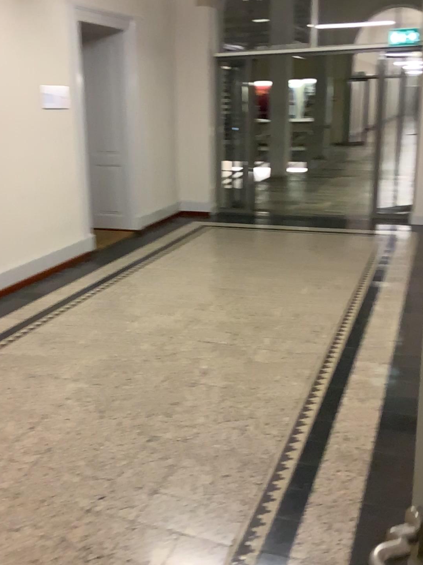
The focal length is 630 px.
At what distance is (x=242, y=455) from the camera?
2905mm

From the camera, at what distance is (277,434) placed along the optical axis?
308cm

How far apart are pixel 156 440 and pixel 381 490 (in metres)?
1.04

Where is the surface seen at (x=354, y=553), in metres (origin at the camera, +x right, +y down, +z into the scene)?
(0.50, 0.95, 2.28)

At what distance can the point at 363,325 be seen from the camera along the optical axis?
445 cm

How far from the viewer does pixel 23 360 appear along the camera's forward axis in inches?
154

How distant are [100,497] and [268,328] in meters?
2.08

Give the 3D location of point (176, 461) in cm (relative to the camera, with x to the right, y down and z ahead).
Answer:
(-16, 80, 285)

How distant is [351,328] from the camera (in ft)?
14.4

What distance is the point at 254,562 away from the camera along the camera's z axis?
2.25 m

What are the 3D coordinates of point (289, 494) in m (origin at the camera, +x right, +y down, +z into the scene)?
(0.32, 0.86, 2.62)

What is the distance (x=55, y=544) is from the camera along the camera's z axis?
7.66 feet

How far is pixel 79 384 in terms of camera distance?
3.59 metres

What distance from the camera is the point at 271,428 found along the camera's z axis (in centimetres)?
313
